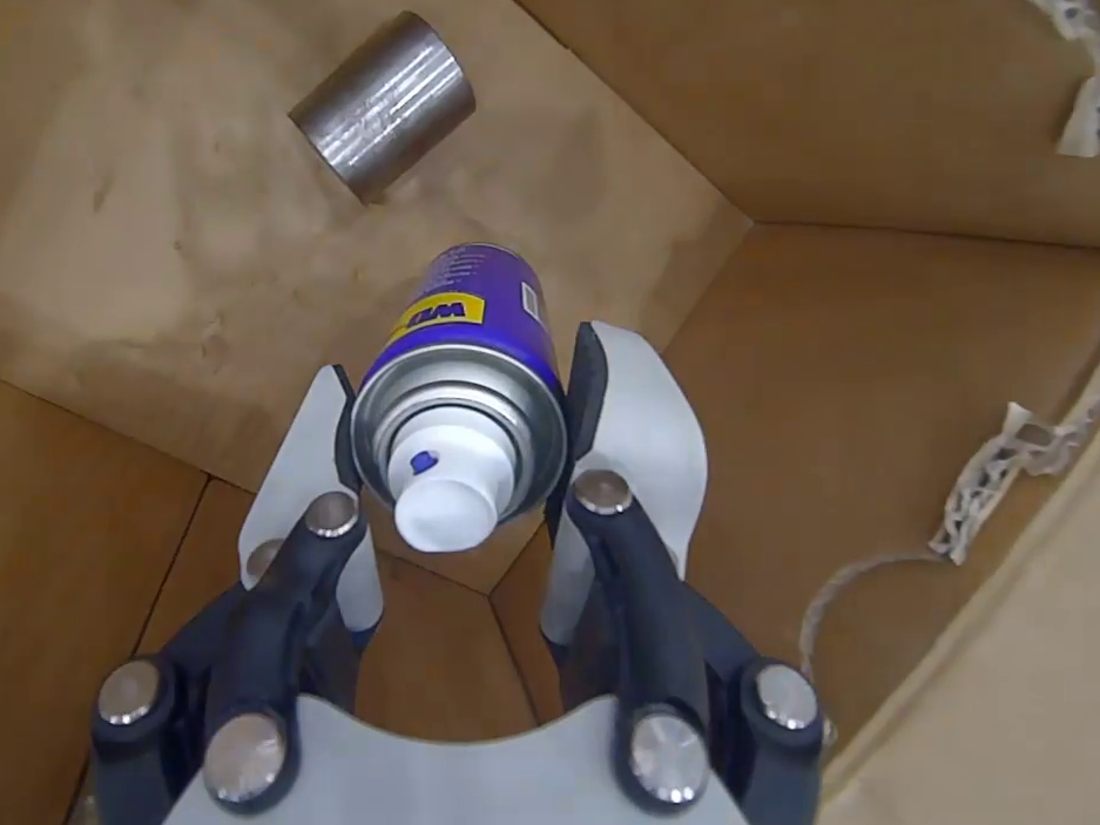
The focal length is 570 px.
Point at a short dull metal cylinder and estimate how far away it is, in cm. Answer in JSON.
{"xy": [383, 107], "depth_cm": 18.3}
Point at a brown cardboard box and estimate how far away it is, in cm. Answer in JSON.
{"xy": [923, 78], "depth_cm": 12.5}
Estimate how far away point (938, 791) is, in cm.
12.9
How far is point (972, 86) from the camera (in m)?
0.12
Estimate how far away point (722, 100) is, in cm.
18.8
